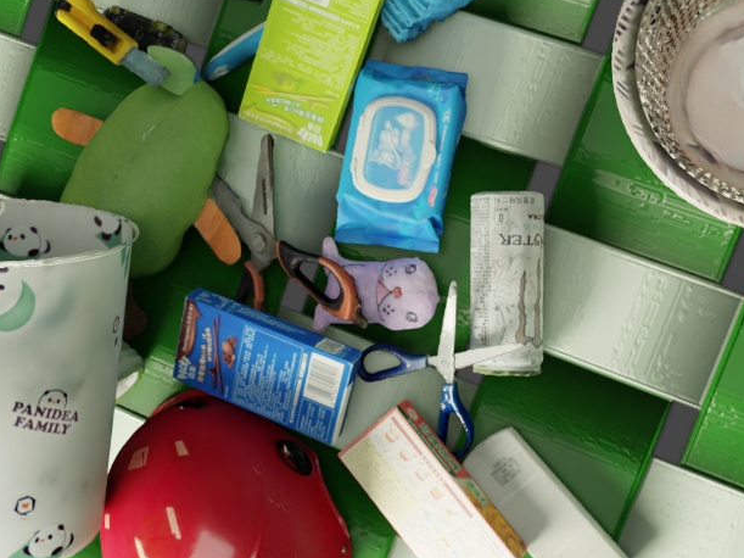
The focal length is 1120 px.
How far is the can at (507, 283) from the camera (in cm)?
90.3
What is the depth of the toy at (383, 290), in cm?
94.4
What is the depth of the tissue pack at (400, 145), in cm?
93.1
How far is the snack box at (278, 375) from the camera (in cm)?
94.9
